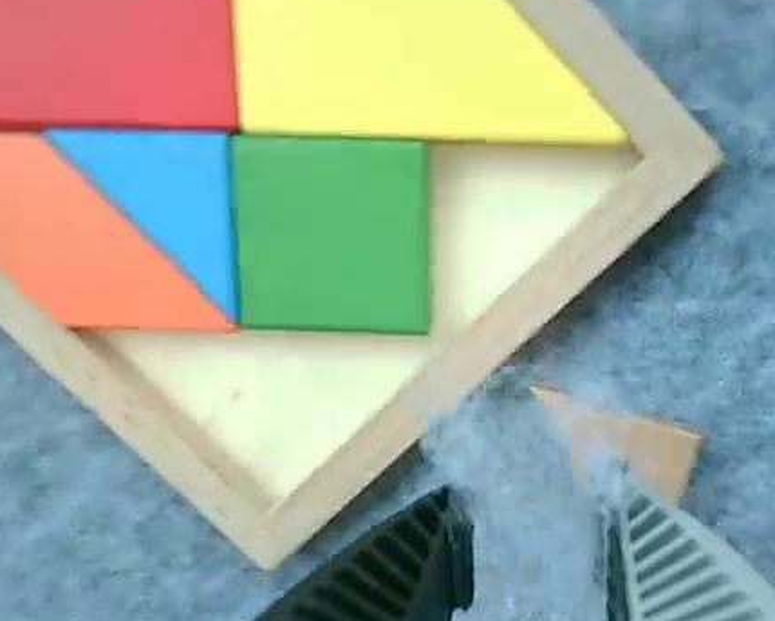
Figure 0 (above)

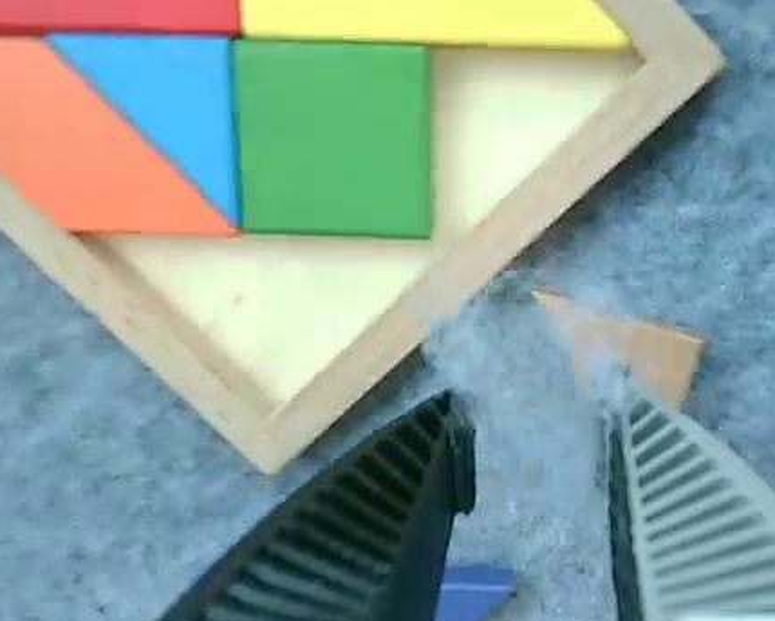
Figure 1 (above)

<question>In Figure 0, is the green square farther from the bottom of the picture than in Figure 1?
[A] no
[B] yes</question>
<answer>A</answer>
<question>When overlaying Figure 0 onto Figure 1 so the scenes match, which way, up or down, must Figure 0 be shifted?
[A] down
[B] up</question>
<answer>B</answer>
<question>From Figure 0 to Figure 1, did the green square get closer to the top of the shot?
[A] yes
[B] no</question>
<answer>A</answer>
